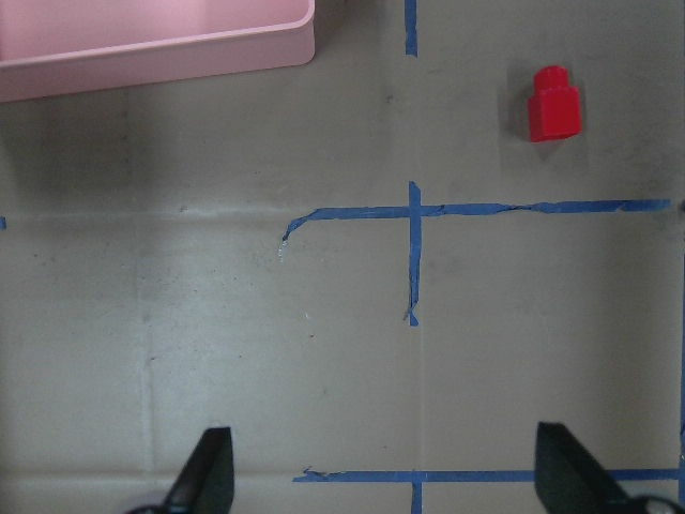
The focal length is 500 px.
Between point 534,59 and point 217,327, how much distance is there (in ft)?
1.200

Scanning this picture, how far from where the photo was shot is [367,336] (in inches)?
17.68

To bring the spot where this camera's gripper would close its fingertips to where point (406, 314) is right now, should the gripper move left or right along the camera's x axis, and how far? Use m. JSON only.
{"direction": "right", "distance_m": 0.043}

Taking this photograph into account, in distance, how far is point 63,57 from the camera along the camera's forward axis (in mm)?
342

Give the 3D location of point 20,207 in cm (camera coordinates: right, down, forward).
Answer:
(-29.7, -4.6, 45.4)

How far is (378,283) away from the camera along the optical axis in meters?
0.446

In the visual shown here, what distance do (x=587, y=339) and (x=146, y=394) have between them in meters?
0.403

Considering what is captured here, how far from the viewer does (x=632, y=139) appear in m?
0.430

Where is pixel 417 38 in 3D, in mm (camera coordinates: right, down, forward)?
(63, -190, 432)

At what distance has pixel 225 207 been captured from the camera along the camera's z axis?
447 millimetres

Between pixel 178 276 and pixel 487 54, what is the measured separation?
33.7 centimetres

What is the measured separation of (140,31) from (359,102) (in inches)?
7.99

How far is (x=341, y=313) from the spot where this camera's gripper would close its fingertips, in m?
0.289

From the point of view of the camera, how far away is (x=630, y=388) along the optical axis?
443 millimetres

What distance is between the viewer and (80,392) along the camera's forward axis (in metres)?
0.463

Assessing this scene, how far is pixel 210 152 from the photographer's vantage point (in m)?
0.444

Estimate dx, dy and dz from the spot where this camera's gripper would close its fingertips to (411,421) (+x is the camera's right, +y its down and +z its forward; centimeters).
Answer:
(4.9, 9.2, 29.2)

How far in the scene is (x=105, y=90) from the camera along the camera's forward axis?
0.445 metres

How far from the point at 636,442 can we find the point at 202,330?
0.405 meters

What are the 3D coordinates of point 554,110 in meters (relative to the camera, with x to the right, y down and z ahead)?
(0.169, -0.118, 0.400)

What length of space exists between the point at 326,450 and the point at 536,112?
34.7 centimetres

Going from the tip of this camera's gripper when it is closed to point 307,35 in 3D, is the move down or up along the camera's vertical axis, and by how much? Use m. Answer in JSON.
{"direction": "up", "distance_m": 0.221}
